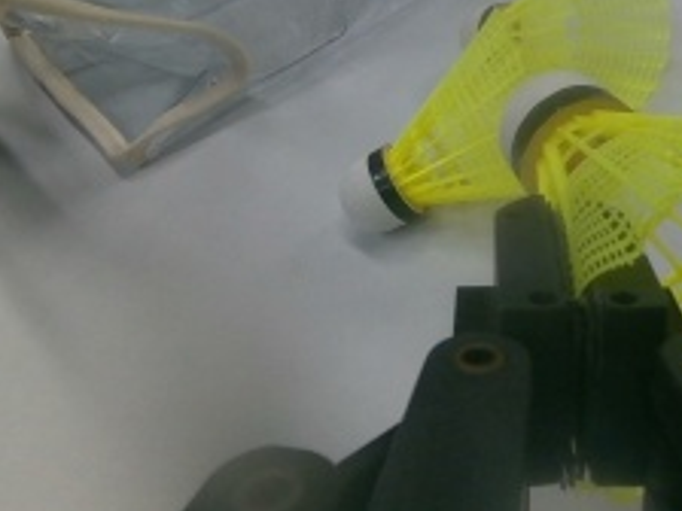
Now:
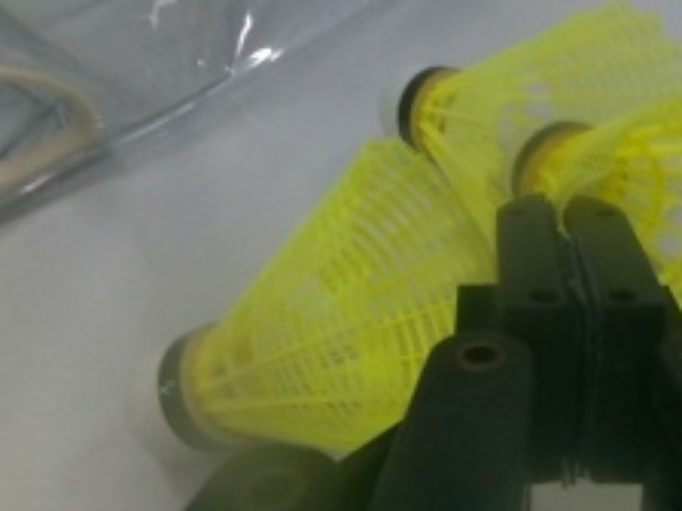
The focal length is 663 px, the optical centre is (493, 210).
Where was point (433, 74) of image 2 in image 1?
[496, 7]
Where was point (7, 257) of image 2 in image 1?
[195, 165]
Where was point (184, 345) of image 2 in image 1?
[381, 153]
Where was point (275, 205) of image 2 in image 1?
[388, 112]
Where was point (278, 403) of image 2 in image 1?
[443, 173]
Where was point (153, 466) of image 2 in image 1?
[347, 250]
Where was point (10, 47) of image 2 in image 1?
[145, 45]
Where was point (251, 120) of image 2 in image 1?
[355, 68]
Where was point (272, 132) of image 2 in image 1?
[374, 72]
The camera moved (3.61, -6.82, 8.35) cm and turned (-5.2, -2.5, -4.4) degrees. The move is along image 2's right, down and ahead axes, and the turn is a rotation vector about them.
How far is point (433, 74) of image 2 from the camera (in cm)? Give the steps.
Same point in image 1: (496, 7)
Lens distortion: small
Without the rotation = (496, 7) rotated by (5.2, 2.5, 4.4) degrees = (544, -59)
Disparity in y = -59 − 74 = -133 px
Pixels from centre = -59 − 210 = -269 px
Depth = (focal length × move down − pixels from centre × move ahead) ÷ disparity = (663 × (-6.82) − (-269) × 8.35) ÷ (-133) = (-4521.66 − (-2246.15)) ÷ (-133) = -2275.51 ÷ (-133) = 17.1 cm
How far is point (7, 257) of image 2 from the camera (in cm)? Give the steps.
Same point in image 1: (195, 165)
Lens distortion: small
Without the rotation = (195, 165) rotated by (5.2, 2.5, 4.4) degrees = (232, 84)
Disparity in x = 232 − 7 = 225 px
Pixels from centre = 232 − 493 = -261 px
Depth = (focal length × move right − pixels from centre × move ahead) ÷ disparity = (663 × 3.61 − (-261) × 8.35) ÷ 225 = (2393.43 − (-2179.35)) ÷ 225 = 4572.78 ÷ 225 = 20.3 cm
